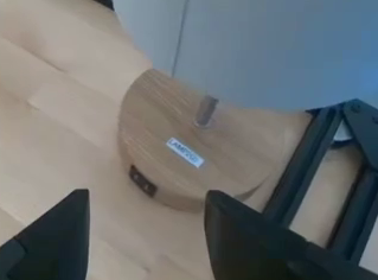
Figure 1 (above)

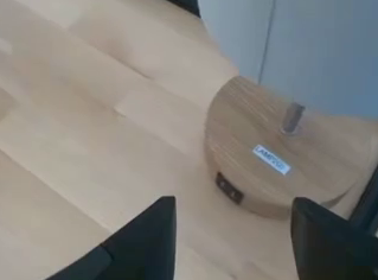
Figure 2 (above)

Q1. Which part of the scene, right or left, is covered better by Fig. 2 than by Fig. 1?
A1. left

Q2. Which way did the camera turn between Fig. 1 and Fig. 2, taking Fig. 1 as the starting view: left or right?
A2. left

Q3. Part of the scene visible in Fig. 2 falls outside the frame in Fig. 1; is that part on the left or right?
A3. left

